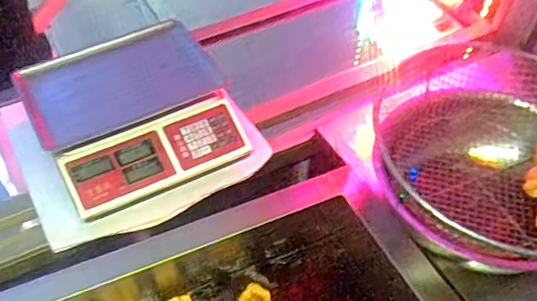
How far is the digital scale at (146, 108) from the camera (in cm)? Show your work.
Endpoints: (43, 149), (222, 77)
Real size ≈ 35.1 cm
Size in the image = √((222 − 43)² + (149 − 77)²) = 193 px
Focal length ≈ 530 px
Depth = focal length × real size ÷ size in the image = 530 × 35.1 ÷ 193 = 96.4 cm
